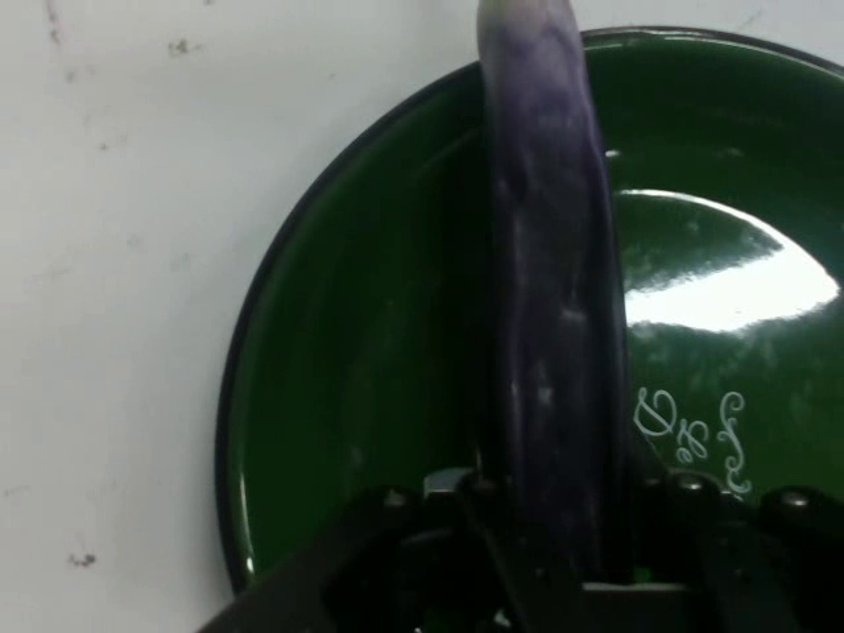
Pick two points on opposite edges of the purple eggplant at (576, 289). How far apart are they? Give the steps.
Actual size ≈ 2.9 cm
Endpoints: (497, 293), (622, 287)
Apparent size = √((622 − 497)² + (293 − 287)²) = 125 px
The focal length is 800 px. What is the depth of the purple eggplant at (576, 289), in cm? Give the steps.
Depth = focal length × actual size ÷ apparent size = 800 × 2.9 ÷ 125 = 18.6 cm
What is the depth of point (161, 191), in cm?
24.5
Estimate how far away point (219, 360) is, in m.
0.231
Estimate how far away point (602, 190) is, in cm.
18.6
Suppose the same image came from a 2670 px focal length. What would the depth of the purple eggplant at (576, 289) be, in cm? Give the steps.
Depth = focal length × actual size ÷ apparent size = 2670 × 2.9 ÷ 125 = 61.9 cm
